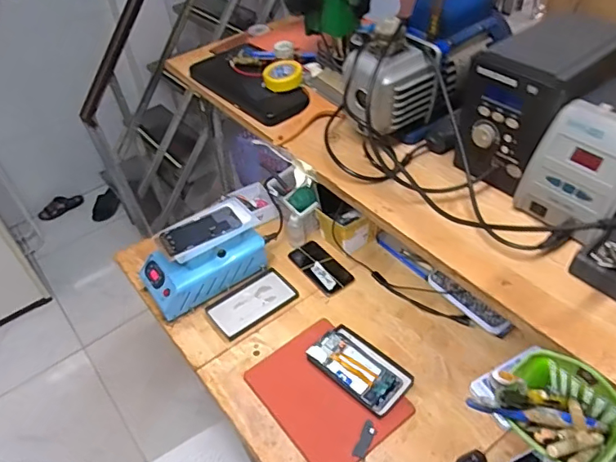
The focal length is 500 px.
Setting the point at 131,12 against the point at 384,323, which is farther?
the point at 131,12

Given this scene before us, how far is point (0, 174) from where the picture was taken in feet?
6.593

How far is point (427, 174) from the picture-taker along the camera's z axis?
2.217 ft

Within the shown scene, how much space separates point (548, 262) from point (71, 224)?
2125 mm

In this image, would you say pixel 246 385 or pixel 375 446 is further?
pixel 246 385

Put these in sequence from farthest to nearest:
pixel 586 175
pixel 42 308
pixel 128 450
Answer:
pixel 42 308 → pixel 128 450 → pixel 586 175

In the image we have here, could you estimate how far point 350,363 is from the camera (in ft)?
2.871

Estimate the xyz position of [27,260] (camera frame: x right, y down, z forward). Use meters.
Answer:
(-1.069, 0.114, 1.886)

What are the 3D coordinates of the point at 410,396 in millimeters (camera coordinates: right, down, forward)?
(177, 286, 857)

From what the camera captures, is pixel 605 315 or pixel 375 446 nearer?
pixel 605 315

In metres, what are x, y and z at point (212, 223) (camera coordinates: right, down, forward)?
(-0.193, -0.016, 1.003)

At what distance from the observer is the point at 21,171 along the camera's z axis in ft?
6.794

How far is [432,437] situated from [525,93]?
21.79 inches

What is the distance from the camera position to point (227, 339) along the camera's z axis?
95.7cm

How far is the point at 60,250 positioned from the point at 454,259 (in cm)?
197.1

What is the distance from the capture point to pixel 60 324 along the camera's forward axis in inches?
71.62

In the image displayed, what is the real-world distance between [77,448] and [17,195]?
3.718 feet

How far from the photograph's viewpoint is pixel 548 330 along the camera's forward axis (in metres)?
0.492

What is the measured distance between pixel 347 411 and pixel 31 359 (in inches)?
54.18

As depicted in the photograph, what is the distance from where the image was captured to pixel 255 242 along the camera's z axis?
1.023m

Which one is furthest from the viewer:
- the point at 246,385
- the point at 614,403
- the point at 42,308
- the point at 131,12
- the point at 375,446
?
the point at 42,308

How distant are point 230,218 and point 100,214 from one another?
145.0 centimetres

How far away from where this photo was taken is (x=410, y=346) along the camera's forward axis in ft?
3.035
